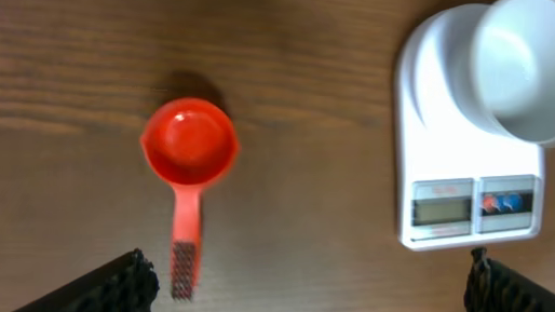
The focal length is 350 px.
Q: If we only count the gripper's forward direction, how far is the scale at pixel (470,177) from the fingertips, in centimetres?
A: That'd be 21 centimetres.
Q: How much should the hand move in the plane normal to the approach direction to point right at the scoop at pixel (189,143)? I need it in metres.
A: The sideways and vertical offset from the gripper's axis to the scoop at pixel (189,143) is 0.10 metres left and 0.04 metres down.
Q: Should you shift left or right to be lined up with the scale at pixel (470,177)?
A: Right, judging by the image.
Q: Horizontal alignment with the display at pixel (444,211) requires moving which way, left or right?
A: My answer: right.
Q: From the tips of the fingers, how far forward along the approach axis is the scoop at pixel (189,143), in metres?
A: 0.18 metres.
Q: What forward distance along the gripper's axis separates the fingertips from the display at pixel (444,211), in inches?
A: Something like 8 inches.
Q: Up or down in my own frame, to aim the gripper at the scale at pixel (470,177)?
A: For pointing at the scale at pixel (470,177), the required vertical shift in gripper coordinates is down.
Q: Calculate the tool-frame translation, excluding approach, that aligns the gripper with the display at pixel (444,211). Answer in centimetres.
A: It's 12 centimetres right and 12 centimetres down in the gripper's frame.
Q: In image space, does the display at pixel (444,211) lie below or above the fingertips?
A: The display at pixel (444,211) appears above the fingertips in the photo.
